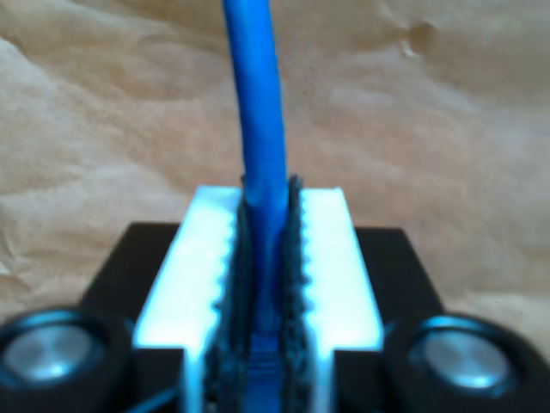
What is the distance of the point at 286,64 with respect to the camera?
23.9cm

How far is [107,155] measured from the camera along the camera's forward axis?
262mm

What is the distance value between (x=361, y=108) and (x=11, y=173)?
0.575 feet

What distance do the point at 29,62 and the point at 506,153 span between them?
0.743ft

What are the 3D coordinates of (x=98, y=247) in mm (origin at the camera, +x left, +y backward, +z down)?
(98, -283, 23)

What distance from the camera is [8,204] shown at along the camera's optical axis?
0.885 feet

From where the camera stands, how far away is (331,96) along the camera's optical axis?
0.25 meters

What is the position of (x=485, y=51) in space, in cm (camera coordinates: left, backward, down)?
(-8.9, -23.1, -6.7)

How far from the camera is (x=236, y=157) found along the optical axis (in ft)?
0.86

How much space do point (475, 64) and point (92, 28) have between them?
0.559 ft

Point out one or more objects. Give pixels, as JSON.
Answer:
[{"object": "blue cable", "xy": [259, 112]}]

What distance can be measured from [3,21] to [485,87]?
0.22 m

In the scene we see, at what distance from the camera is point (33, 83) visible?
0.801 feet

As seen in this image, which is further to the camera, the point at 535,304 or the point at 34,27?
the point at 535,304

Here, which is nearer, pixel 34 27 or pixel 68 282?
pixel 34 27

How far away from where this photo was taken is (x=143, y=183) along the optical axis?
27.0 centimetres

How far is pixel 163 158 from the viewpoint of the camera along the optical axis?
26.4 centimetres
